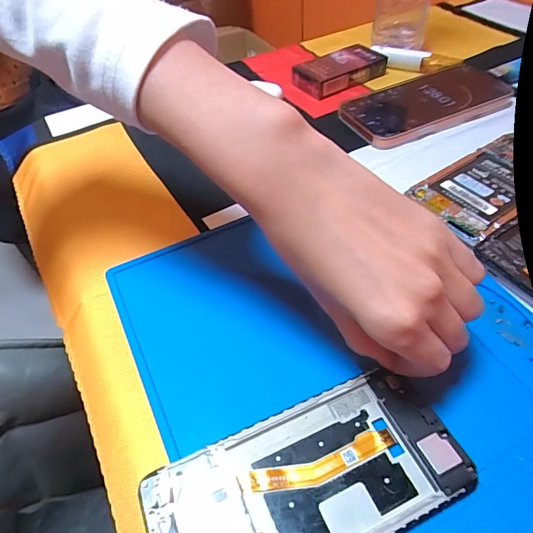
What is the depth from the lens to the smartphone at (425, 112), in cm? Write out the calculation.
Edge pixels: (354, 131), (504, 82)
Physical size parallel to the image plane ≈ 16.1 cm
Apparent size = √((504 − 354)² + (131 − 82)²) = 158 px
Focal length ≈ 410 px
Distance from the camera = focal length × physical size ÷ apparent size = 410 × 16.1 ÷ 158 = 41.8 cm
